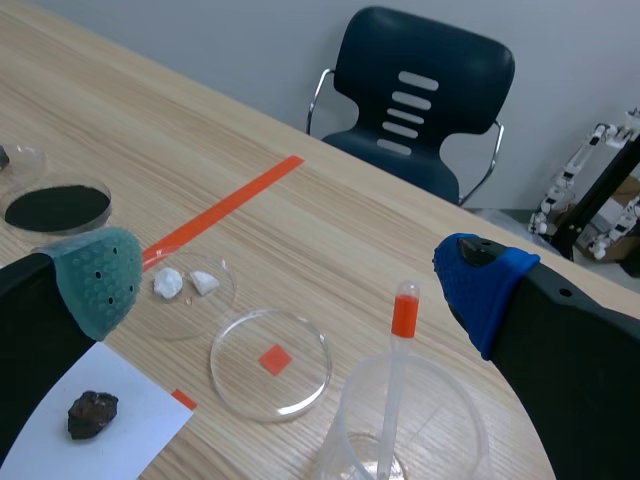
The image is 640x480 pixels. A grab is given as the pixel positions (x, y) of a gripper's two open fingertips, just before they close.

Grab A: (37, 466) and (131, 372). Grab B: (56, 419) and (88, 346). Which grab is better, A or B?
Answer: A

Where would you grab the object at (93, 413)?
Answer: [[54, 417], [134, 420]]

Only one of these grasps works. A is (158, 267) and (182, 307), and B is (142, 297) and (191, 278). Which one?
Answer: A

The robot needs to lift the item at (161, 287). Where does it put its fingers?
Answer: [[159, 317], [175, 262]]

